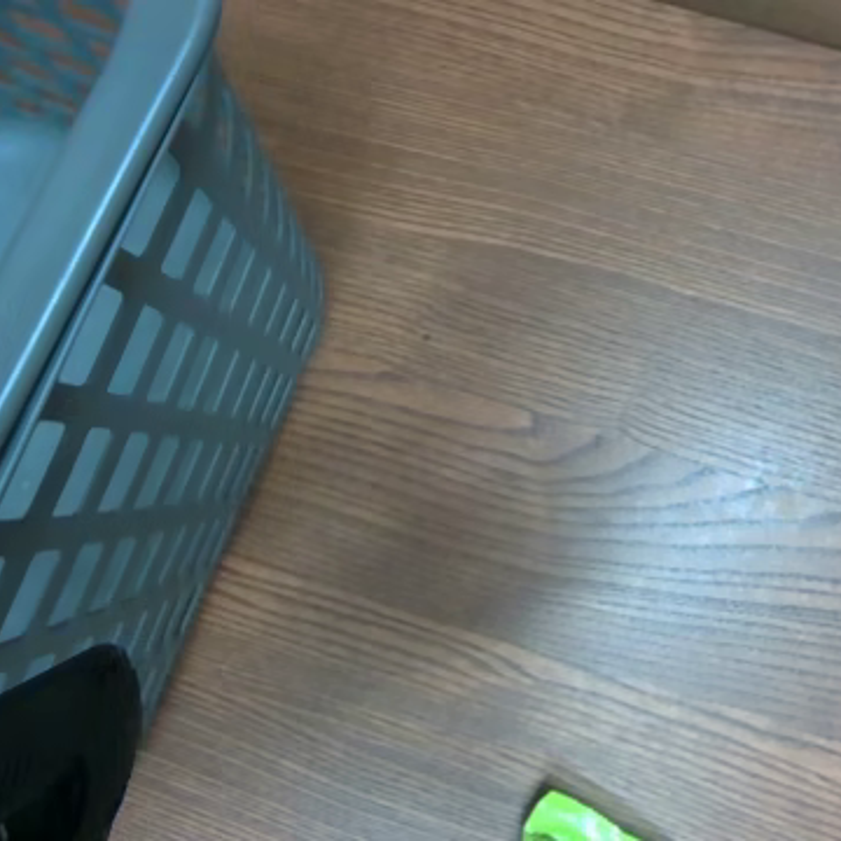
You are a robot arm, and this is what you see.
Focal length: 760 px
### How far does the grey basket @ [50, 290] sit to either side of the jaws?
0.094 meters to the left

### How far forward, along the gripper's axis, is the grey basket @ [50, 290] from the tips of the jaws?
~0.076 meters

